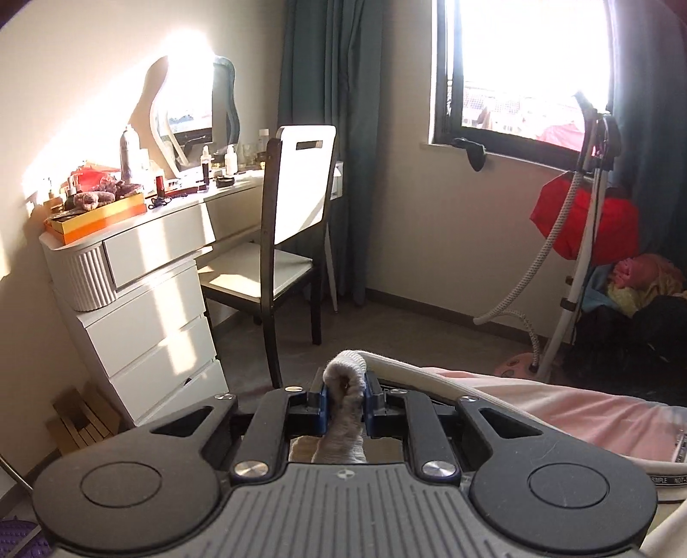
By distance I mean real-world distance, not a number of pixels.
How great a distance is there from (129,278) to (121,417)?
483 mm

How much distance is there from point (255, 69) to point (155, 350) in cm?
128.3

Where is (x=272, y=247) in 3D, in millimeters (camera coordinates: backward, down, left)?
(-906, -151, 218)

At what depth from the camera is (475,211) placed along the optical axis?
1.296 m

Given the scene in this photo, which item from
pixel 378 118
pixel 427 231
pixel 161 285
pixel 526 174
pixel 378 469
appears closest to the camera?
pixel 378 469

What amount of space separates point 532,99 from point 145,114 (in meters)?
1.568

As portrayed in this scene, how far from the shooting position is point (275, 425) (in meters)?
0.077

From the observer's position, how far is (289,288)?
1.120 metres

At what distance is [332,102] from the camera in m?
1.253

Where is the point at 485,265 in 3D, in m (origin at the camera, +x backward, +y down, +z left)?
(-1.372, -0.156, -0.636)

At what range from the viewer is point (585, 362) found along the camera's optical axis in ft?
2.963

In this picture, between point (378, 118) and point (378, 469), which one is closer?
point (378, 469)

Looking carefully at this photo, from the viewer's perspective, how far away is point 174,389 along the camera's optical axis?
813 mm

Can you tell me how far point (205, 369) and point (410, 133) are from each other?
4.198ft

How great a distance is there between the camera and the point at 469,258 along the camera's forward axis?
1.399 metres

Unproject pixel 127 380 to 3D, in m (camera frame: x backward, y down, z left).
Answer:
(-0.655, 0.208, 0.562)

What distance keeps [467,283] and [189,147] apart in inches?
53.16

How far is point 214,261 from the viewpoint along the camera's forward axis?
1221mm

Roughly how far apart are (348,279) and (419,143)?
2.594 ft

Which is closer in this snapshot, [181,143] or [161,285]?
[161,285]

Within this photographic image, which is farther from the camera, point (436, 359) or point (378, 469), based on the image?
point (436, 359)

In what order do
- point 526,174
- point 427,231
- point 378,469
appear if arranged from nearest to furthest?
1. point 378,469
2. point 526,174
3. point 427,231

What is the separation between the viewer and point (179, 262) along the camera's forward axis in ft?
2.433
